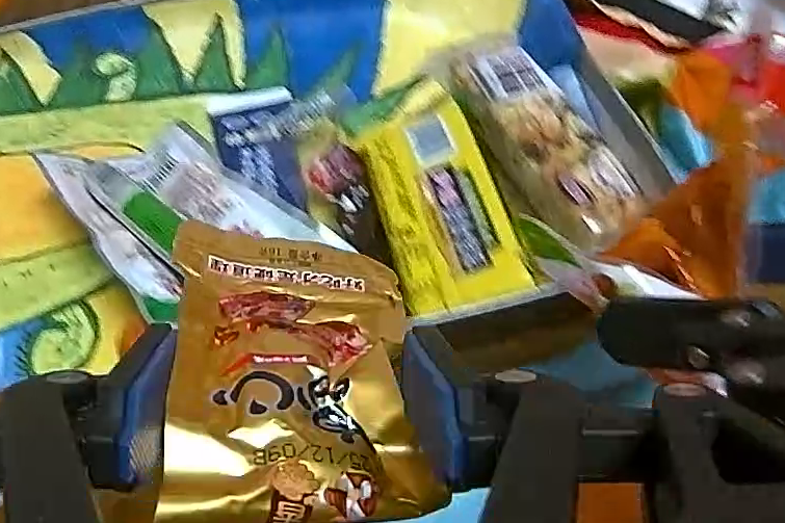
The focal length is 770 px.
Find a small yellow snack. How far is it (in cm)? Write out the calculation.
Position in the image: (444, 216)
Endpoints: (383, 224), (494, 185)
Size in the image = sqrt((494 - 383)^2 + (224 - 185)^2) = 118 px
Physical size: about 4.9 cm
Distance from the camera = focal length * physical size / size in the image = 770 * 4.9 / 118 = 32.0 cm
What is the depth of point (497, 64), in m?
0.338
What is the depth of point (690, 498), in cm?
6.6
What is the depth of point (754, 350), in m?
0.124
